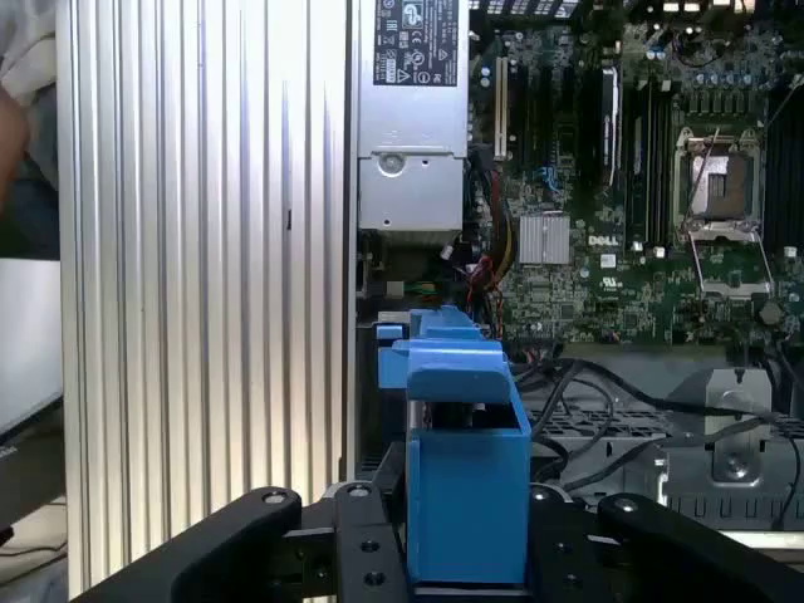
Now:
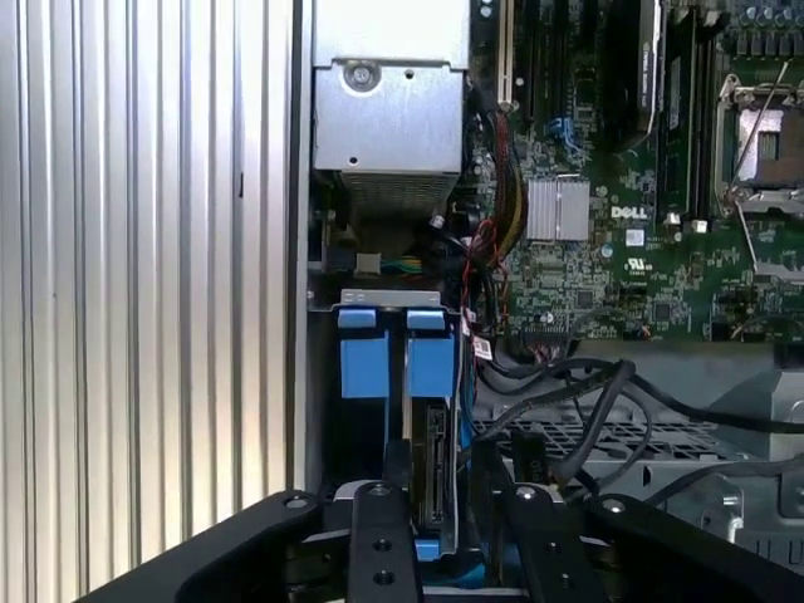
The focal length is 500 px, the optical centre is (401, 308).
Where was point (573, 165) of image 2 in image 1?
[557, 203]
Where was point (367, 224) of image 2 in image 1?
[393, 254]
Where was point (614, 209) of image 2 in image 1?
[591, 237]
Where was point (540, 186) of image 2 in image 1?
[530, 220]
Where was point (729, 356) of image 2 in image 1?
[687, 356]
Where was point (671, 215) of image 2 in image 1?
[635, 243]
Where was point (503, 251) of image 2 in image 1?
[498, 276]
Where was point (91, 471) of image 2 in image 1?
[172, 451]
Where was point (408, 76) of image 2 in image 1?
[425, 162]
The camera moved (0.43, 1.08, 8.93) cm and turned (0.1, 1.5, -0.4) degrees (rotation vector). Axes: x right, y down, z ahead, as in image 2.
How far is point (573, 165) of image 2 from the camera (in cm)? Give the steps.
Match in image 1: (557, 203)
Lens distortion: small
Without the rotation = (557, 203) rotated by (-0.1, -1.5, 0.4) degrees = (543, 206)
Disparity in y = 206 - 165 = 41 px
Pixels from centre = 206 - 308 = -102 px
Depth = (focal length × move down - pixels from centre × move ahead) / disparity = (500 × 1.08 - (-102) × 8.93) / 41 = (540 - (-910.86)) / 41 = 1450.86 / 41 = 35.4 cm
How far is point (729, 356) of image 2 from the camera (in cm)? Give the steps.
Match in image 1: (687, 356)
Lens distortion: small
Without the rotation = (687, 356) rotated by (-0.1, -1.5, 0.4) degrees = (670, 358)
Disparity in x = 670 - 729 = -59 px
Pixels from centre = 670 - 401 = 269 px
Depth = (focal length × move right - pixels from centre × move ahead) / disparity = (500 × 0.43 - 269 × 8.93) / (-59) = (215 - 2402.17) / (-59) = -2187.17 / (-59) = 37.1 cm
